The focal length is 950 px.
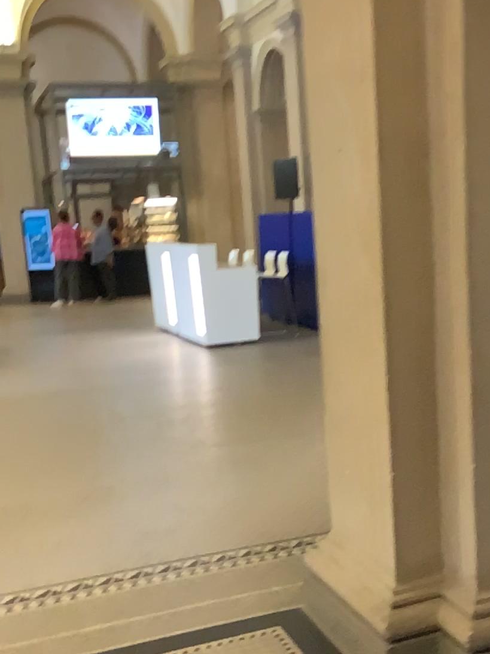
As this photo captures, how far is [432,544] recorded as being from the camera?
2.85 m

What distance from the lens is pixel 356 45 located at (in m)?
2.84

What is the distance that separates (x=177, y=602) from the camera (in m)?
3.60

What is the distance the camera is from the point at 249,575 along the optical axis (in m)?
3.81

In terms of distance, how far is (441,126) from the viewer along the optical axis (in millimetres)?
2615

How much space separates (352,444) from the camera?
10.0ft

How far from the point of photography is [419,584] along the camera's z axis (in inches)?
112

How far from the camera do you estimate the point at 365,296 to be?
291 cm

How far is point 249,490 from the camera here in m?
4.88
